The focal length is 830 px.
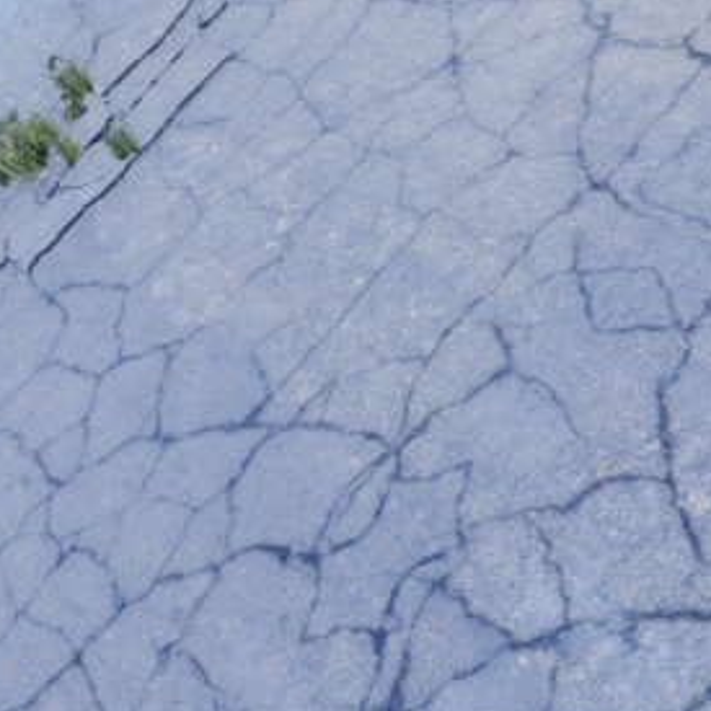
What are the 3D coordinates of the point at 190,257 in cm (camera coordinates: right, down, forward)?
(-108, -64, 540)

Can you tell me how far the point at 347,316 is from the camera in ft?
14.6

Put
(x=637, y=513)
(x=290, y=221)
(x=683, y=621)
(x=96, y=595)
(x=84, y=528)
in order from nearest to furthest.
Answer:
(x=683, y=621)
(x=637, y=513)
(x=96, y=595)
(x=84, y=528)
(x=290, y=221)

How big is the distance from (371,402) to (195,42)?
14.0 ft

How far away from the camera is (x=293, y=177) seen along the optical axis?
17.6 feet

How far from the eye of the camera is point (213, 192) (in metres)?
5.68

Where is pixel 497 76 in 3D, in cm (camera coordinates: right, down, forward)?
(85, -166, 496)

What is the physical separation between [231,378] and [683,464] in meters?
2.43

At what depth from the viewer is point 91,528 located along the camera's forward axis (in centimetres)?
447

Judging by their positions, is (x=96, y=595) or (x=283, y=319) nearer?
(x=96, y=595)

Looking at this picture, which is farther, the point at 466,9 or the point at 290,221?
the point at 466,9

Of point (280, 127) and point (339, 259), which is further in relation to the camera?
point (280, 127)

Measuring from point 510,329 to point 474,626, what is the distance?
4.59 ft

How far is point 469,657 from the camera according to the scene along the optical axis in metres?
3.16

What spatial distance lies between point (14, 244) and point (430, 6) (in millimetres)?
3598

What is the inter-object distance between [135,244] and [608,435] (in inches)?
145

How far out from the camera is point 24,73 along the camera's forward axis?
8.31 metres

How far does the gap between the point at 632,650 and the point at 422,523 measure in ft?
3.28

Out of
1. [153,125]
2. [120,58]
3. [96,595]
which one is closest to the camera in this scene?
[96,595]

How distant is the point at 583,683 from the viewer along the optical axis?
9.61 ft

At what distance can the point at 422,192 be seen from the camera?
4.71 meters

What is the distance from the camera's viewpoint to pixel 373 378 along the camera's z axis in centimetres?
413

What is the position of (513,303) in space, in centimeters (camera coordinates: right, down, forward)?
(76, -25, 399)
